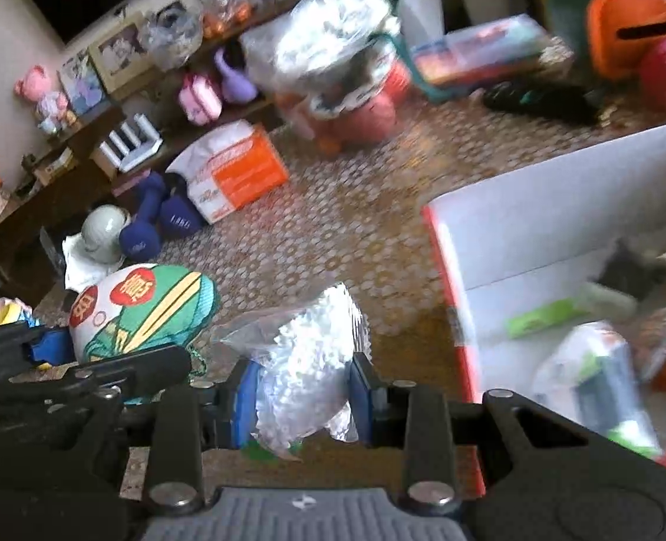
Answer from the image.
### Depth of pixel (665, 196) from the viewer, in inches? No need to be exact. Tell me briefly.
The z-distance from the camera to pixel (665, 196) is 11 inches.

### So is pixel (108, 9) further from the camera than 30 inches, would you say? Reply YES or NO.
YES

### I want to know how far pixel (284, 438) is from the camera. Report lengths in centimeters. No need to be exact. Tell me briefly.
From where the picture was taken, pixel (284, 438) is about 12 centimeters away.

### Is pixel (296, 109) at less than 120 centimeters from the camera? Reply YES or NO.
YES

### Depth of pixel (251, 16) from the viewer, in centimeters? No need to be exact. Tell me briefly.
Pixel (251, 16) has a depth from the camera of 151 centimeters.

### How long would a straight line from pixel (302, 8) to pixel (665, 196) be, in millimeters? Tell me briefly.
The 3D distance between pixel (302, 8) and pixel (665, 196) comes to 439 millimeters.

